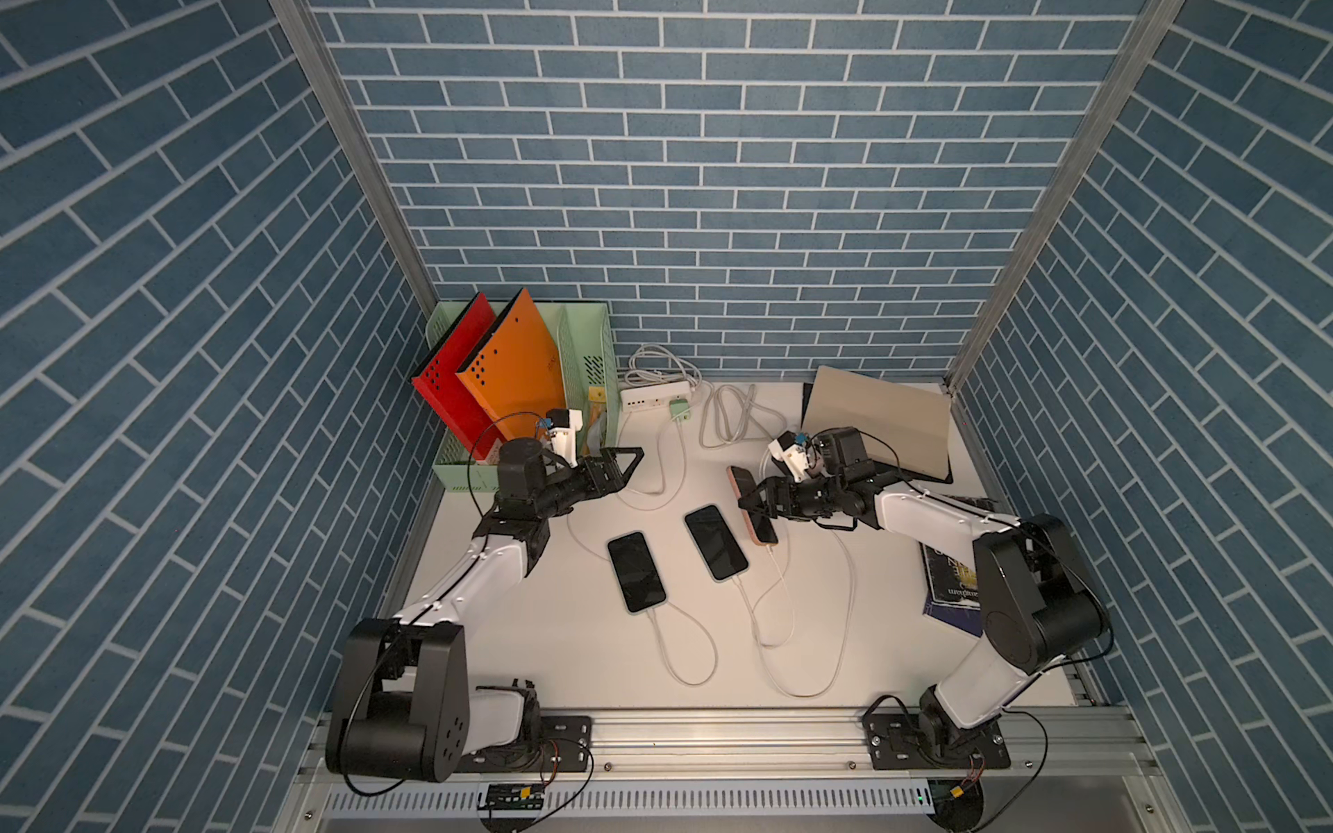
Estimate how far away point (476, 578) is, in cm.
53.6
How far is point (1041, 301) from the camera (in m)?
0.977
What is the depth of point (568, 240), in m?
0.988
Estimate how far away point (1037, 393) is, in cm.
99.0
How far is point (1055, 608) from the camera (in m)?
0.483
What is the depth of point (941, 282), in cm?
106.9
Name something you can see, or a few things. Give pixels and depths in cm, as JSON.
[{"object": "middle phone green case", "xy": [705, 524], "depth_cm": 99.8}, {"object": "white power strip", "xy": [652, 401], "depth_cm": 114.8}, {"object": "green plastic file basket", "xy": [582, 335], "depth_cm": 104.0}, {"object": "aluminium front rail", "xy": [1041, 741], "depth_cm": 67.8}, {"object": "red file folder", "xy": [438, 377], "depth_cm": 84.4}, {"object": "orange file folder", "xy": [513, 380], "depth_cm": 98.9}]
